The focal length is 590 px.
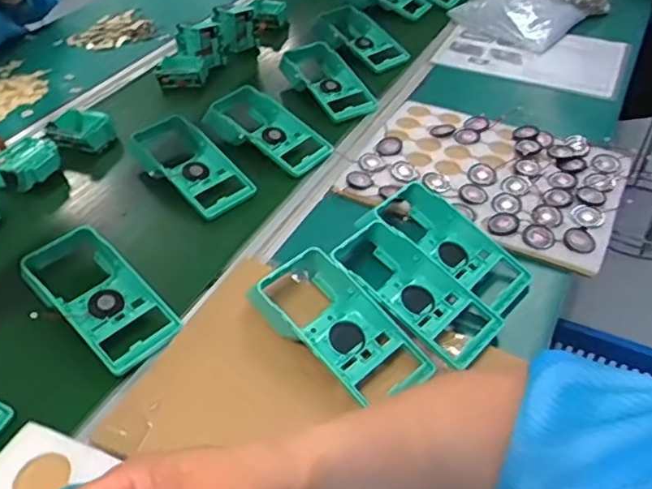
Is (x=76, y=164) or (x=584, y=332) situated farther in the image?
(x=584, y=332)

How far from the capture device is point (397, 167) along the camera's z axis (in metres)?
0.786

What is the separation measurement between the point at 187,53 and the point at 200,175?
382 mm

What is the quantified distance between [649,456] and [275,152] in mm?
623

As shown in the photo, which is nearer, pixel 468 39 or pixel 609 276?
pixel 468 39

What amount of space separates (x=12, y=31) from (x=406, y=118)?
0.833 m

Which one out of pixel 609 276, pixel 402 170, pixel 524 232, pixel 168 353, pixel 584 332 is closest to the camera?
pixel 168 353

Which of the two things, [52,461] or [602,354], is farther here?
[602,354]

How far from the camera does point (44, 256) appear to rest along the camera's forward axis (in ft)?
2.169

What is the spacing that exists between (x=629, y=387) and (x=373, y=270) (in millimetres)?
342

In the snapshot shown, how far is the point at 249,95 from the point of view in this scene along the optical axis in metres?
0.895

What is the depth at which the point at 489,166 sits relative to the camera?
79.6cm

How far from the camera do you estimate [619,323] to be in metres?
1.942

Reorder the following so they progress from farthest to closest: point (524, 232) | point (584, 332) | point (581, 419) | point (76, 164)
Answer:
point (584, 332) → point (76, 164) → point (524, 232) → point (581, 419)

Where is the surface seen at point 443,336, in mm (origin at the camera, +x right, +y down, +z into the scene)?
(118, 93, 595)

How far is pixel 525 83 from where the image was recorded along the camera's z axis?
1.017 meters

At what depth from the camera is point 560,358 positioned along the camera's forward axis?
0.403 meters

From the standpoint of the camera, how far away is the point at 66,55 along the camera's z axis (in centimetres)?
113.0

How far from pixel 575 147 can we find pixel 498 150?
10.3 cm

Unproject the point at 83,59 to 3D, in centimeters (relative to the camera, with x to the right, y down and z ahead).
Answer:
(-45.7, -34.9, 111.6)

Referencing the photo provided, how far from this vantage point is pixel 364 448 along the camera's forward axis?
1.074 ft

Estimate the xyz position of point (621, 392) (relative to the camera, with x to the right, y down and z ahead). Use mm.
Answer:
(179, 90, 359)

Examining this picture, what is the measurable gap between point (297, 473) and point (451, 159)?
604mm
